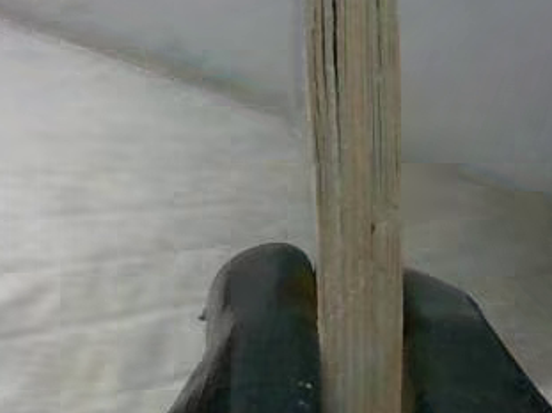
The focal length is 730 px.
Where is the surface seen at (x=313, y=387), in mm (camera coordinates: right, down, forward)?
(3, 16, 64)

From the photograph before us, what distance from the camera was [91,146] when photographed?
1.021 m

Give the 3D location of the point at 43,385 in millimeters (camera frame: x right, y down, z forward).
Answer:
(-196, 152, 604)

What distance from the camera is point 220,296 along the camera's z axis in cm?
8.4

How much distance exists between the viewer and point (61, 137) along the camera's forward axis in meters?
1.012

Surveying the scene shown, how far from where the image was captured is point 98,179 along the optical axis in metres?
0.947

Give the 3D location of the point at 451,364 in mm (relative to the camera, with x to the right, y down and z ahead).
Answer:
(16, 15, 65)

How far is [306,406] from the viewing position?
2.42 inches

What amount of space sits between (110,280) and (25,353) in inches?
5.92

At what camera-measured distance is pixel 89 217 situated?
86.0cm

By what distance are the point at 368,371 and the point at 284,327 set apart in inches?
0.40

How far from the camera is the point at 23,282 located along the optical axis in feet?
2.345

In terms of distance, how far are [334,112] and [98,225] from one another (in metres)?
0.812

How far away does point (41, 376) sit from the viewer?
2.012 feet

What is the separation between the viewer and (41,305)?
69.4cm
